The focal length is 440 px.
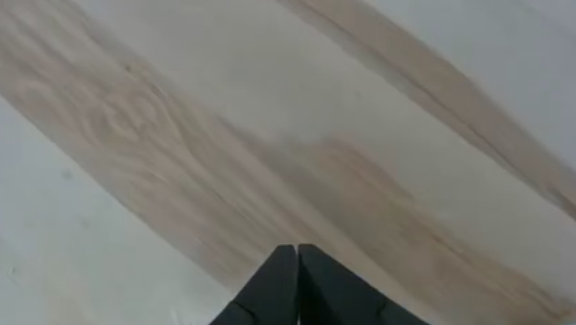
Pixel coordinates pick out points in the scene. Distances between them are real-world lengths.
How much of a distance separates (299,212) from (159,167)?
5.2 centimetres

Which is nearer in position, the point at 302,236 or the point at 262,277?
the point at 262,277

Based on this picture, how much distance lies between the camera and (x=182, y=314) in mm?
152

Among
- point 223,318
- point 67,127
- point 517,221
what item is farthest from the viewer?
point 67,127

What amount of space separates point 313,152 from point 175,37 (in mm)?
64

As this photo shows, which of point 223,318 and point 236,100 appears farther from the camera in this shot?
point 236,100

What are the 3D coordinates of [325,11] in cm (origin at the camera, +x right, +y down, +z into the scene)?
(1.2, -5.0, 14.9)

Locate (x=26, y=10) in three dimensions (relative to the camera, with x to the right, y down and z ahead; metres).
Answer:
(-0.101, -0.059, 0.165)

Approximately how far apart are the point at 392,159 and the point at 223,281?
70 mm

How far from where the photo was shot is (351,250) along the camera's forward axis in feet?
0.478

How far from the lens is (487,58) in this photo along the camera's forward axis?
14.2 cm

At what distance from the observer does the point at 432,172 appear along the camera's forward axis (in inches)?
5.64

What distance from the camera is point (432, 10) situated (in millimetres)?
145

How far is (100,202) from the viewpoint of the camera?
0.518 ft

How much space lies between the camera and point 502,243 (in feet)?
0.458

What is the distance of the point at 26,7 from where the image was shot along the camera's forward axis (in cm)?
16.5

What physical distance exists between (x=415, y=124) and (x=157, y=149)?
88mm

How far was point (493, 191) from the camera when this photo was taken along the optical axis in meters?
0.141

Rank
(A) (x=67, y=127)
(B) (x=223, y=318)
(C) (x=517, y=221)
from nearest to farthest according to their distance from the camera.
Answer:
(B) (x=223, y=318), (C) (x=517, y=221), (A) (x=67, y=127)

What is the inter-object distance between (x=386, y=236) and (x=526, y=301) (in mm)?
45

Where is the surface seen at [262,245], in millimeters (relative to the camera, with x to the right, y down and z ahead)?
(-9, 28, 150)

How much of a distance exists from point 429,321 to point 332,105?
7.6 centimetres
